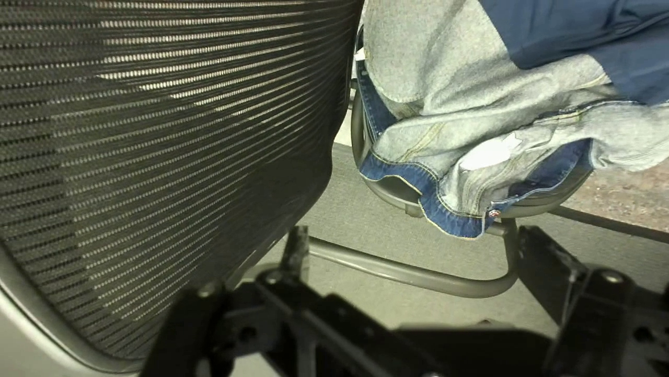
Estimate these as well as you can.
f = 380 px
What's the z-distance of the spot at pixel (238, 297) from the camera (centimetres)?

11.4 cm

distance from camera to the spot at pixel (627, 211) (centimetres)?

119.6 cm

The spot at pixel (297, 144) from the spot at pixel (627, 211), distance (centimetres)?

121.4 cm

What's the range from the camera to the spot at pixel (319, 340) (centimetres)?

8.8 cm

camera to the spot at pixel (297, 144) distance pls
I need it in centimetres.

45.6 cm

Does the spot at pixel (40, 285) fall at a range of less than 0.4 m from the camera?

Yes

